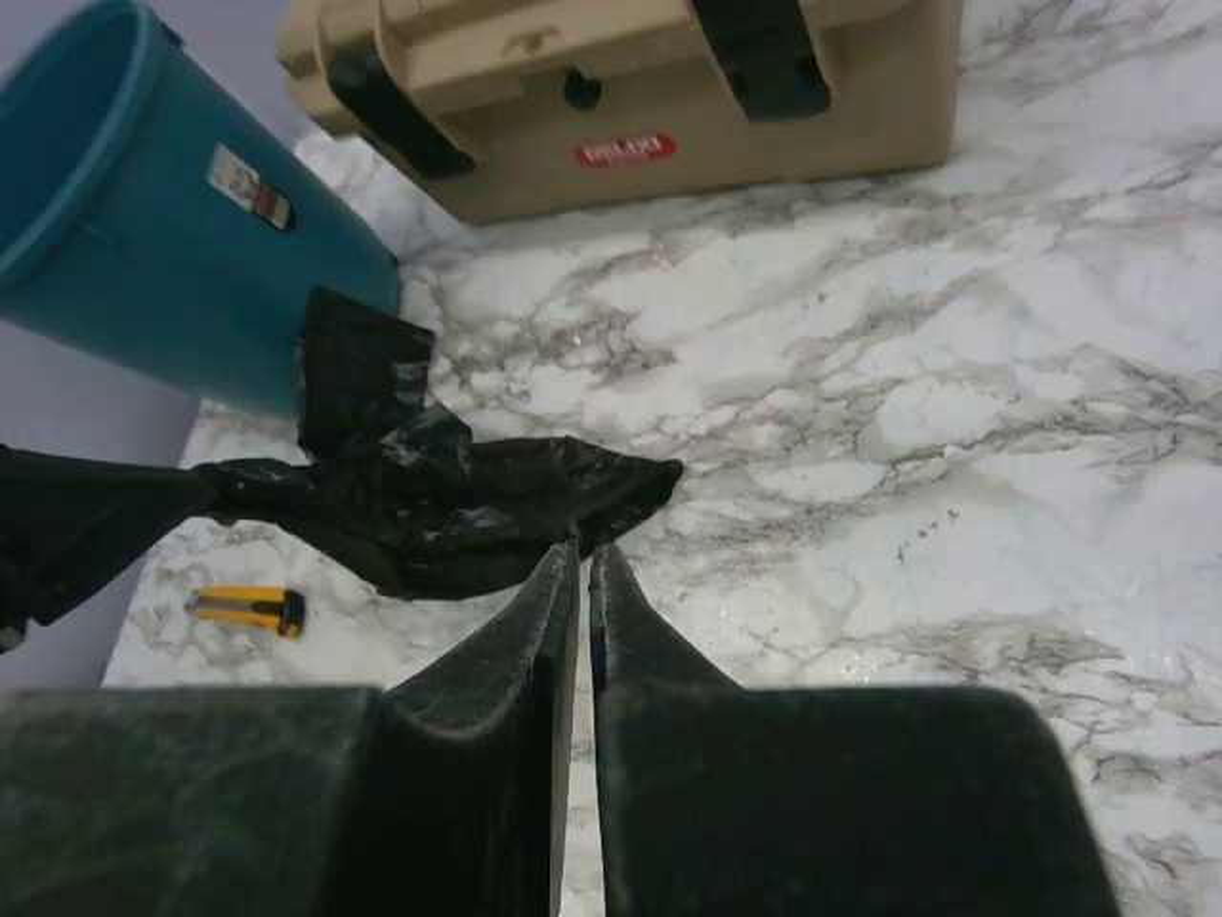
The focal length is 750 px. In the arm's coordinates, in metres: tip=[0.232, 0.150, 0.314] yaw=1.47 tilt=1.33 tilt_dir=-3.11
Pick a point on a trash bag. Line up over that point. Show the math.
Trash bag: pixel (434, 514)
Where the gripper would land: (870, 710)
Error right in the picture ≈ -0.240 m
Error up in the picture ≈ 0.126 m
Picture right, in the arm's axes = (cos(yaw), sin(yaw)) = (cos(1.47), sin(1.47)) = (0.101, 0.995)
Picture up, in the arm's axes = (-sin(yaw), cos(yaw)) = (-0.995, 0.101)
Move = error right × picture right + error up × picture up = -0.240 × (0.101, 0.995) + 0.126 × (-0.995, 0.101) = (-0.150, -0.226) m
New position = tip + move = (0.232, 0.150) + (-0.150, -0.226) = (0.082, -0.076) m
Length of the move = √((-0.150)² + (-0.226)²) = 0.271 m
Lined up to begin with (within 0.02 m)? 0.271 ≥ 0.02, so no
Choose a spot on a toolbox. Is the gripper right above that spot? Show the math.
Toolbox: pixel (516, 106)
Where the gripper would land: (870, 710)
Error right in the picture ≈ -0.148 m
Error up in the picture ≈ 0.379 m
Picture right, in the arm's axes = (cos(yaw), sin(yaw)) = (cos(1.47), sin(1.47)) = (0.101, 0.995)
Picture up, in the arm's axes = (-sin(yaw), cos(yaw)) = (-0.995, 0.101)
Move = error right × picture right + error up × picture up = -0.148 × (0.101, 0.995) + 0.379 × (-0.995, 0.101) = (-0.392, -0.109) m
New position = tip + move = (0.232, 0.150) + (-0.392, -0.109) = (-0.160, 0.041) m
Length of the move = √((-0.392)² + (-0.109)²) = 0.407 m
Lined up (within 0.02 m)? 0.407 ≥ 0.02, so no
